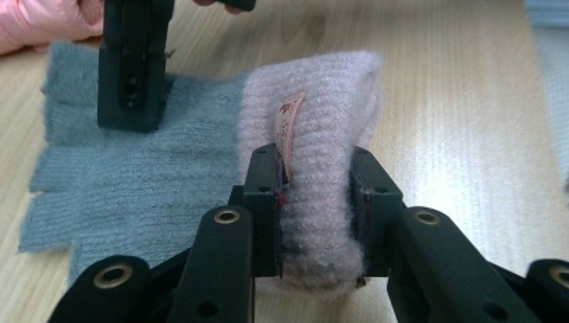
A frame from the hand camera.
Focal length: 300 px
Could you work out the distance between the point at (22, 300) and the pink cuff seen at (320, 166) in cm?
Approx. 14.0cm.
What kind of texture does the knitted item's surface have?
It has a soft, fuzzy, ribbed texture.
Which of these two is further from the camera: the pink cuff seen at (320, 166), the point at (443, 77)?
The point at (443, 77).
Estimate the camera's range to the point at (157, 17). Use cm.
Approx. 10.9cm.
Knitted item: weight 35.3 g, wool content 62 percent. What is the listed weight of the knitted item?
The knitted item's listed weight is 35.3 g.
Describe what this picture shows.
Black gripper jaws hold the pale pink end of a blue-grey knitted item, which looks like a fingerless glove, on a light wooden table.
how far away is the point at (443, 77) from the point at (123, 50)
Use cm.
Approx. 14.4cm.
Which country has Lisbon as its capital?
Lisbon is the capital of Portugal.
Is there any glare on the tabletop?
Yes, there is a bright patch of reflected light on the right side of the table.
